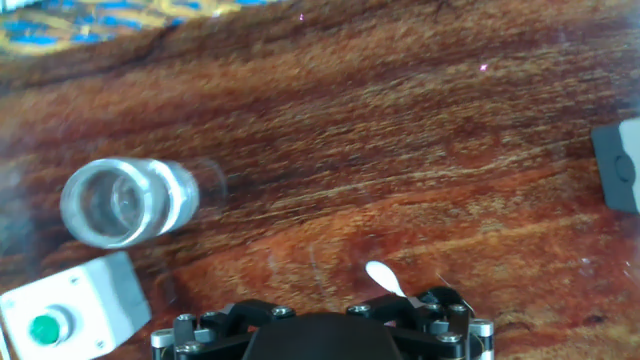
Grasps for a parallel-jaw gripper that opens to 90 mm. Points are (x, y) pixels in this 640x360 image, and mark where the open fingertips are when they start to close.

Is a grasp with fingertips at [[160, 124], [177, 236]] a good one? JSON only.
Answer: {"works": false, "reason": "slips"}

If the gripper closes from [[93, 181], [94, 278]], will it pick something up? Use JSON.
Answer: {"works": false, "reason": "finger_hits_object"}

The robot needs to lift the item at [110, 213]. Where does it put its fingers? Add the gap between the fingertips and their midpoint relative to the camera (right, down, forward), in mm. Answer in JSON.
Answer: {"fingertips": [[119, 145], [136, 255]], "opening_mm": 83, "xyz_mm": [-146, 11, 337]}

